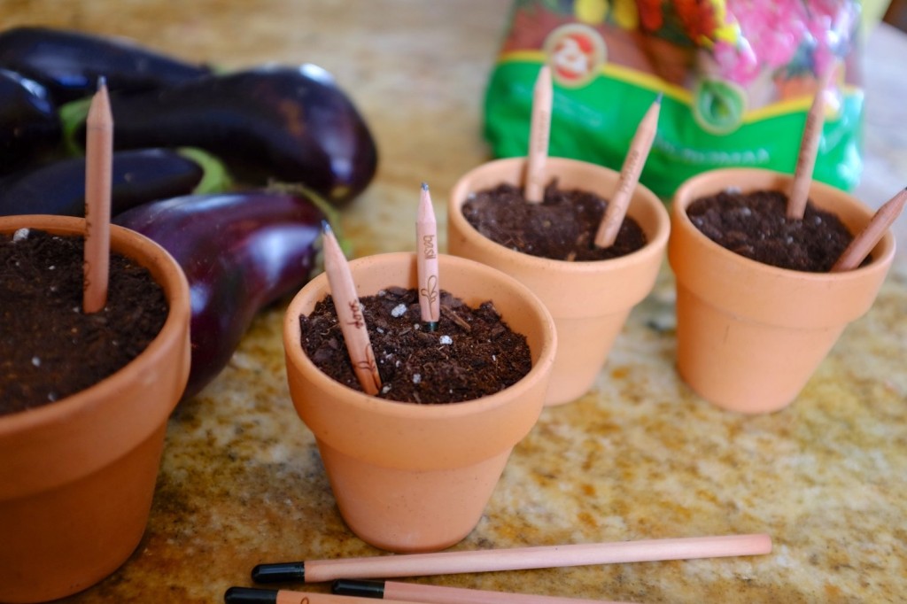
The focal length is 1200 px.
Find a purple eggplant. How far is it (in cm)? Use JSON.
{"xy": [256, 127], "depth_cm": 65.4}
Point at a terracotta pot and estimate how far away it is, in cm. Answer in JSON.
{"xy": [414, 441], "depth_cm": 41.2}
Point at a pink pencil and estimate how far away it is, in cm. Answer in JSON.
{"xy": [510, 560], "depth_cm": 45.2}
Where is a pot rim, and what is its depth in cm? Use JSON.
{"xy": [408, 407], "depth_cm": 40.8}
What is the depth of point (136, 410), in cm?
39.8
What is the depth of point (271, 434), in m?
0.514
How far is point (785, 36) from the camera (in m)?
0.642
